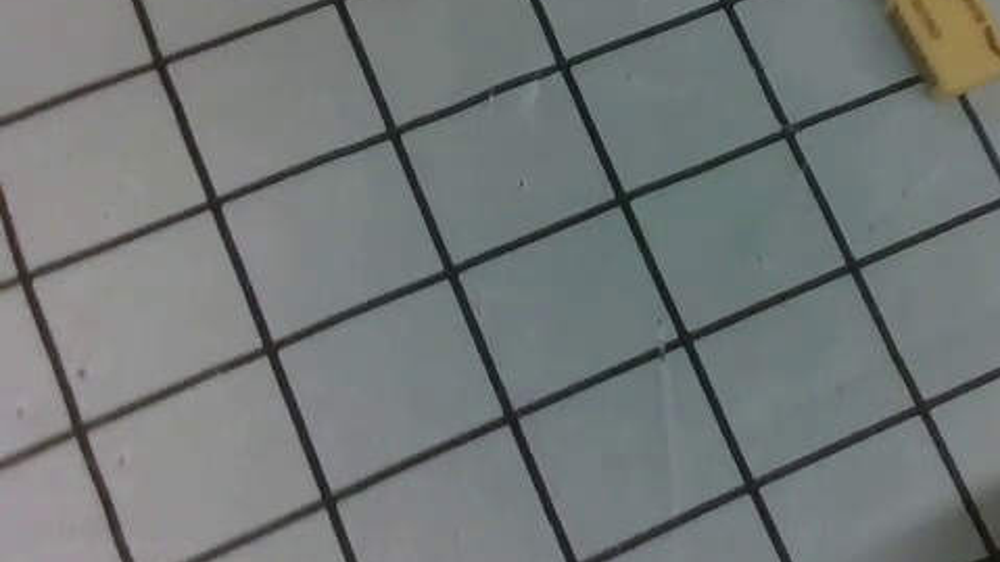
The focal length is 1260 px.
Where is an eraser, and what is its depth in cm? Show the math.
Pixel: (950, 30)
Edge pixels: (908, 53), (986, 8)
Size in pixels = √((986 − 908)² + (53 − 8)²) = 90 px
Actual size ≈ 2.5 cm
Distance from the camera = focal length × actual size ÷ size in pixels = 1260 × 2.5 ÷ 90 = 35.0 cm
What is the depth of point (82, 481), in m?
0.32
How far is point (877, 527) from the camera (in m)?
0.33
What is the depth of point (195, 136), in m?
0.34
